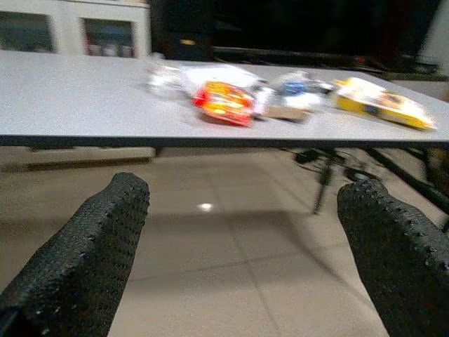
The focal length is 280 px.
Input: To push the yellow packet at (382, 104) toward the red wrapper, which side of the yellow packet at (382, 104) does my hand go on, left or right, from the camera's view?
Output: Right
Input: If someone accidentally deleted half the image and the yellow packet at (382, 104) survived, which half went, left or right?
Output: Left
